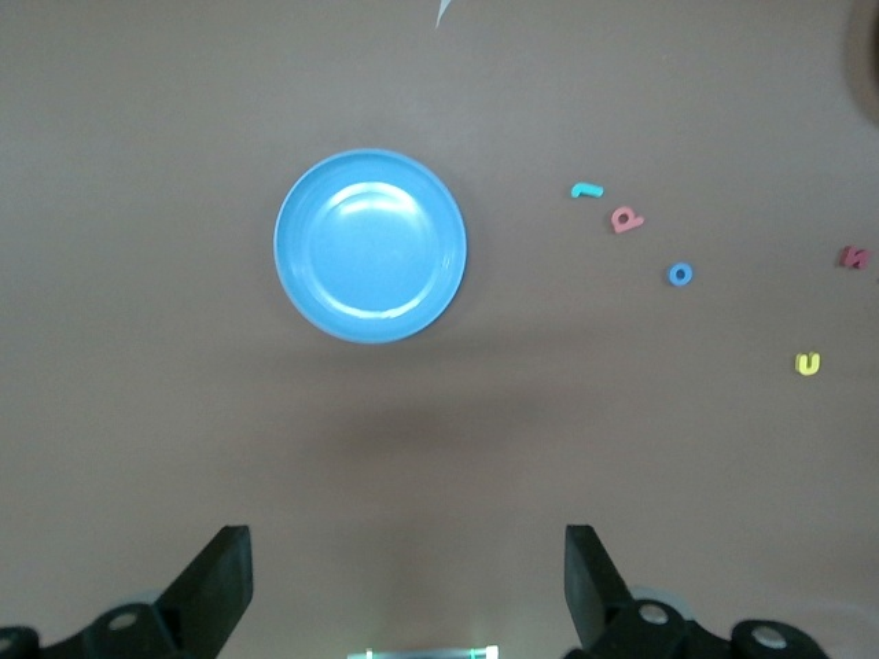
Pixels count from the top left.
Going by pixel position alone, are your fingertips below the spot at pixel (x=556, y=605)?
No.

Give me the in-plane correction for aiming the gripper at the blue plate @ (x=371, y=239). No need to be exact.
The offset is 67 mm left and 128 mm up.

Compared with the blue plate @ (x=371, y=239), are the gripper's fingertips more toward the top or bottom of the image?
The gripper's fingertips are closer to the bottom edge than the blue plate @ (x=371, y=239).

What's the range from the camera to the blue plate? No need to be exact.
It's about 566 mm away.

